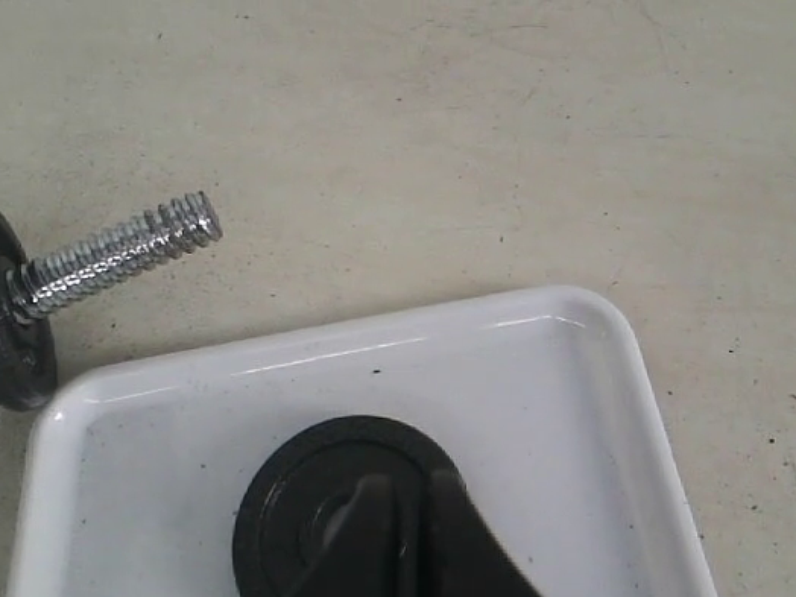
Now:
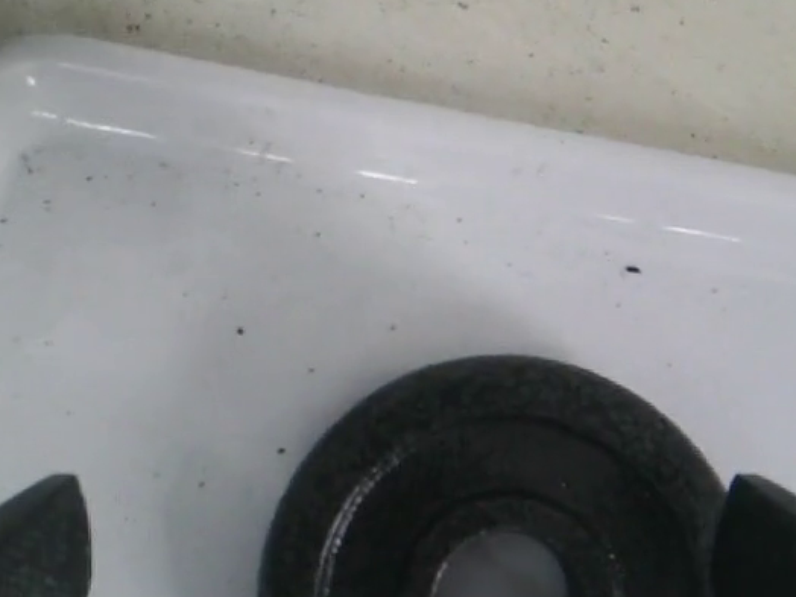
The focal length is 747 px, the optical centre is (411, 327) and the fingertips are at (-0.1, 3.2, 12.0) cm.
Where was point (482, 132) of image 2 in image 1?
[288, 338]
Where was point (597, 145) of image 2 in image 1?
[340, 324]
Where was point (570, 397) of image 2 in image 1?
[351, 426]
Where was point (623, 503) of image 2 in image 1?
[391, 462]
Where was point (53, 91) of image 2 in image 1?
[95, 392]
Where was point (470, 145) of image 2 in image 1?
[284, 345]
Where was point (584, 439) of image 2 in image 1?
[364, 442]
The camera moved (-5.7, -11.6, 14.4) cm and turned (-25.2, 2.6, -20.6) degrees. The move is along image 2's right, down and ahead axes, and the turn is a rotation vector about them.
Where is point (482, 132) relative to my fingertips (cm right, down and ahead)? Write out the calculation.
In image 1: (288, 338)
Lens distortion: small
With the camera's turn undone = (288, 338) rotated by (25.2, -2.6, 20.6) degrees = (306, -64)
Shift in y = -64 − 132 = -196 px
Pixels from centre = -64 − 327 = -391 px
Depth = (focal length × move down − pixels from centre × move ahead) / shift = (747 × (-11.6) − (-391) × 14.4) / (-196) = (-8665.2 − (-5630.4)) / (-196) = -3034.8 / (-196) = 15.5 cm
Right of the camera = (x − centre x) × depth / focal length = (482 − 411) × 15.5 / 747 = 1.5 cm
Down from the camera = (y − centre y) × depth / focal length = (132 − 327) × 15.5 / 747 = -4.0 cm
From the fingertips = (right, down, depth) − fingertips = (1.5, -4.0, 15.5) − (-0.1, 3.2, 12.0) = (1.6, -7.2, 3.5) cm
Between the fingers? no
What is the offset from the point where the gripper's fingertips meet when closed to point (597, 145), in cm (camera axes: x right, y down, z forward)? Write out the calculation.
In image 1: (340, 324)
Lens distortion: small
With the camera's turn undone = (340, 324) rotated by (25.2, -2.6, 20.6) degrees = (366, -58)
Shift in x = 366 − 597 = -231 px
Pixels from centre = 366 − 411 = -45 px
Depth = (focal length × move right − pixels from centre × move ahead) / shift = (747 × (-5.7) − (-45) × 14.4) / (-231) = (-4257.9 − (-648)) / (-231) = -3609.9 / (-231) = 15.6 cm
Right of the camera = (x − centre x) × depth / focal length = (597 − 411) × 15.6 / 747 = 3.9 cm
Down from the camera = (y − centre y) × depth / focal length = (145 − 327) × 15.6 / 747 = -3.8 cm
From the fingertips = (right, down, depth) − fingertips = (3.9, -3.8, 15.6) − (-0.1, 3.2, 12.0) = (4.0, -7.0, 3.6) cm
Between the fingers? no
